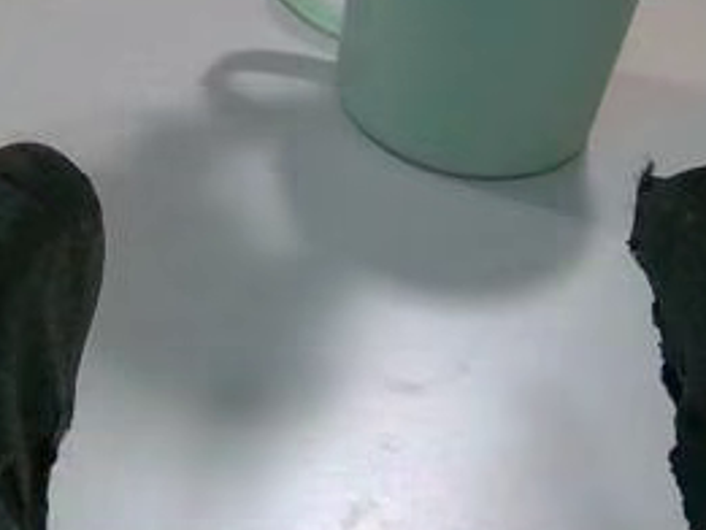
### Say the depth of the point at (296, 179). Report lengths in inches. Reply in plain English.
The z-distance from the camera to the point at (296, 179) is 11.5 in.

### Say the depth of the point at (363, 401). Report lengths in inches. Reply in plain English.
The z-distance from the camera to the point at (363, 401) is 9.7 in.

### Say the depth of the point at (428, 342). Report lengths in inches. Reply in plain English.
The z-distance from the camera to the point at (428, 342) is 10.3 in.

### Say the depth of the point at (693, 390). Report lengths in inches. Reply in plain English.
The z-distance from the camera to the point at (693, 390) is 3.6 in.

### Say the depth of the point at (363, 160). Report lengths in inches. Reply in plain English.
The z-distance from the camera to the point at (363, 160) is 11.8 in.

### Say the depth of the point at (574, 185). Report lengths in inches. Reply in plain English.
The z-distance from the camera to the point at (574, 185) is 11.9 in.

